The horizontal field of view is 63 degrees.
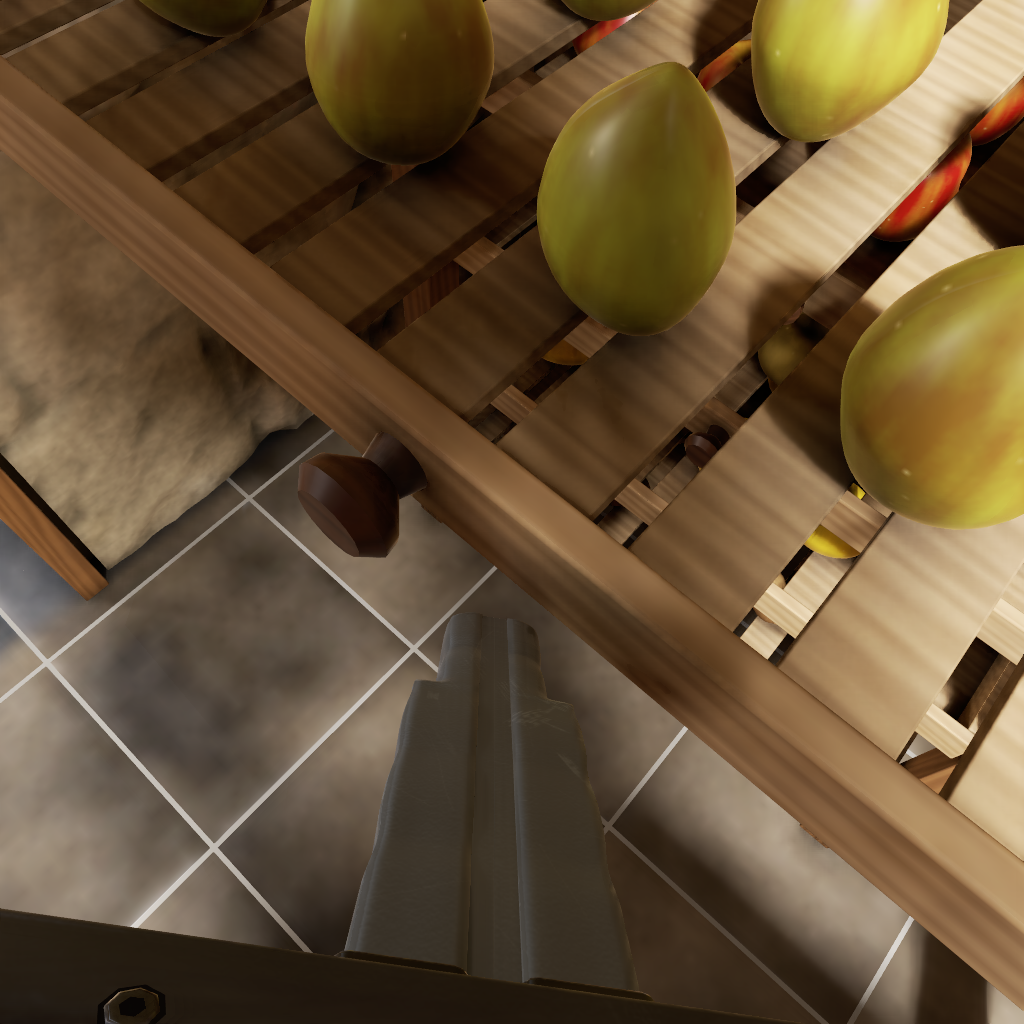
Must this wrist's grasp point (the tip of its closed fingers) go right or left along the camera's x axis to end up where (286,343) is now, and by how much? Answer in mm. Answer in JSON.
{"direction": "left", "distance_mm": 54}

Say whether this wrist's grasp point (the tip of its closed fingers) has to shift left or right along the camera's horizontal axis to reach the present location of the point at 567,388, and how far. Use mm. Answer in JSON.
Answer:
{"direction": "right", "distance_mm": 23}

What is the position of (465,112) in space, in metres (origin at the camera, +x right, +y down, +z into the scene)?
(-0.015, -0.127, 0.267)

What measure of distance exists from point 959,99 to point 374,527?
0.991 feet

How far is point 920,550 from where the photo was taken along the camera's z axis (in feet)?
0.781

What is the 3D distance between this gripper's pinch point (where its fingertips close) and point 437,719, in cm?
6.4

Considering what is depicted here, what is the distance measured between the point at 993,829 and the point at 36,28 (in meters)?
0.426

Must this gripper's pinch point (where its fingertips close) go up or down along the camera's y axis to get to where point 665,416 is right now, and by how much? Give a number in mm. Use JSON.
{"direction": "up", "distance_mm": 66}

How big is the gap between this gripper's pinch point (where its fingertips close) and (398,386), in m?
0.072

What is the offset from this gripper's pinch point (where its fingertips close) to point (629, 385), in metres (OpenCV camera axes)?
(0.043, -0.076, 0.055)

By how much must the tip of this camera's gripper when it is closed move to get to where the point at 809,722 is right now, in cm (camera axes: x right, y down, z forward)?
(6.9, 0.7, -3.0)

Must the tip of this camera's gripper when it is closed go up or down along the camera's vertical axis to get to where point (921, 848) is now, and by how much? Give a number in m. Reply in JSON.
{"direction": "down", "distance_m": 0.030}

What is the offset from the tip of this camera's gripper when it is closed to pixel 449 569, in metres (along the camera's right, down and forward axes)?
(-0.079, 0.042, 0.946)

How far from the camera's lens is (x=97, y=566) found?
1125 mm

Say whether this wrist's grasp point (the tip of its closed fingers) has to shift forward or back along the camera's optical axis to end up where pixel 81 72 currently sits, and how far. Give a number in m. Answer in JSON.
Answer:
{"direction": "forward", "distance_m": 0.110}

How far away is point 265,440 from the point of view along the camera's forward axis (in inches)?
48.50

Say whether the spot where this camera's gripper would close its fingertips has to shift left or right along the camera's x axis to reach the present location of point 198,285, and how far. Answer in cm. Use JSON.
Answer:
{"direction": "left", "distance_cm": 8.4}

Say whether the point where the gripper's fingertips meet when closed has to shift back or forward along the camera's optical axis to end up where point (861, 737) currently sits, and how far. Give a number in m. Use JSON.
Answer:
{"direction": "back", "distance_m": 0.030}

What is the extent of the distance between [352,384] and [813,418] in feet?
0.462

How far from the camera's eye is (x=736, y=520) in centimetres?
23.9
